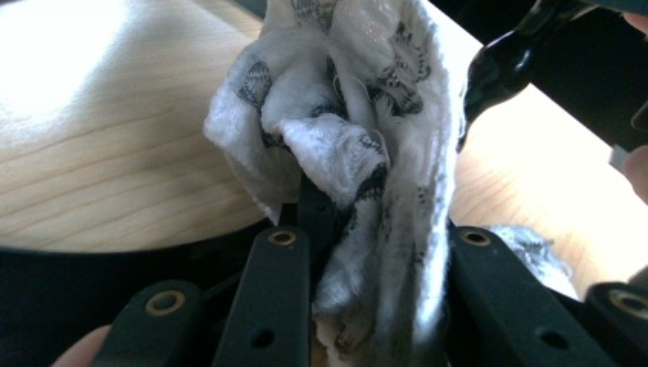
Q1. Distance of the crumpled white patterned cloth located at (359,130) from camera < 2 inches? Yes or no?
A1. No

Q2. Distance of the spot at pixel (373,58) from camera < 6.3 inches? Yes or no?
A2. Yes

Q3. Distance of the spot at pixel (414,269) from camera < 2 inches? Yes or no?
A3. No

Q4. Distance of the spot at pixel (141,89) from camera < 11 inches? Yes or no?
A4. Yes

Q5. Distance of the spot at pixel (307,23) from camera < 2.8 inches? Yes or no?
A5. No

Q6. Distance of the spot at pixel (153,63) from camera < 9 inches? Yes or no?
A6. Yes

